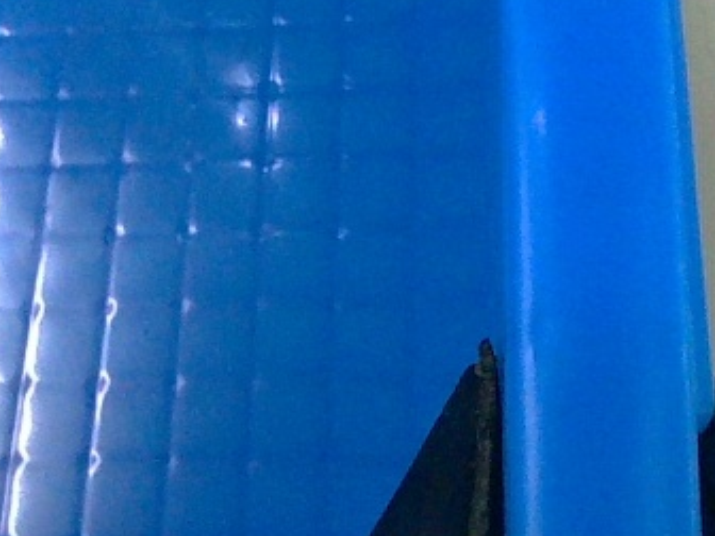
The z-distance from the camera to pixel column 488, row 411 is eight centimetres.
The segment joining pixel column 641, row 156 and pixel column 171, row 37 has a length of twenty-two centimetres.
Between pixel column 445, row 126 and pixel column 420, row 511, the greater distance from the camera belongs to pixel column 445, row 126.
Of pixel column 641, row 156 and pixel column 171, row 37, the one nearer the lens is pixel column 641, row 156.
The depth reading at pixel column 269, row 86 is twenty-five centimetres.
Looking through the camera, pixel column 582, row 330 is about seven centimetres away.
